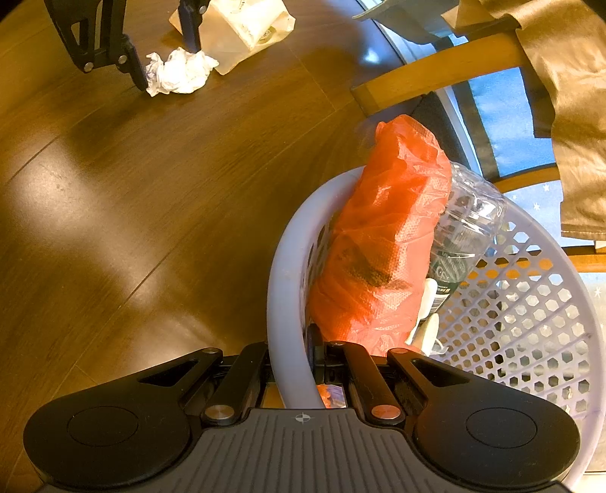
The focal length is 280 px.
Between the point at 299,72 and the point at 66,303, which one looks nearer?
the point at 66,303

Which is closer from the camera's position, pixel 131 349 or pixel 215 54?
pixel 131 349

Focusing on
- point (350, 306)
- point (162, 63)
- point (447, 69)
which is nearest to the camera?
point (350, 306)

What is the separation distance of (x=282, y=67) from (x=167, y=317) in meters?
0.312

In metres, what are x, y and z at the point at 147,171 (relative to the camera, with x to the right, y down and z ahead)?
(-0.122, -0.076, 0.195)

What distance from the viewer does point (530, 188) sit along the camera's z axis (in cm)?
54.2

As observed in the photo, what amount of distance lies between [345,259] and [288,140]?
0.213m

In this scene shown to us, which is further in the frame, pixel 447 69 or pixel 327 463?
pixel 447 69

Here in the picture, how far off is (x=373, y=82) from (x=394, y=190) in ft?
1.091

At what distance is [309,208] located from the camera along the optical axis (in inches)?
4.65

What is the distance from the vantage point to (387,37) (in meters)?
0.481

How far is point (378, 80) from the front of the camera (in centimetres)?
33.4

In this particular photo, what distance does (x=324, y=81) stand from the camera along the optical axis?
0.333 m

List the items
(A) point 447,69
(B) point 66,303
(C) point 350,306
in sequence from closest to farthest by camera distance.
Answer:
(C) point 350,306
(B) point 66,303
(A) point 447,69

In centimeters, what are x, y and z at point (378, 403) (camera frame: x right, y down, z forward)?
(1.9, 3.3, 6.0)

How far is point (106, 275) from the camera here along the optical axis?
173 millimetres

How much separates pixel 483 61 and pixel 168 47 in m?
0.357

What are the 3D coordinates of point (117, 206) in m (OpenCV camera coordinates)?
(-0.138, -0.046, 0.180)

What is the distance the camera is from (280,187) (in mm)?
278

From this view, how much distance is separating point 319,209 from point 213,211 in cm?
14.3

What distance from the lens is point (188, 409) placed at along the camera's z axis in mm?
60

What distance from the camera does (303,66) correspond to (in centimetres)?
31.1

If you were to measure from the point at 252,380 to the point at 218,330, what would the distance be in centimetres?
16.8
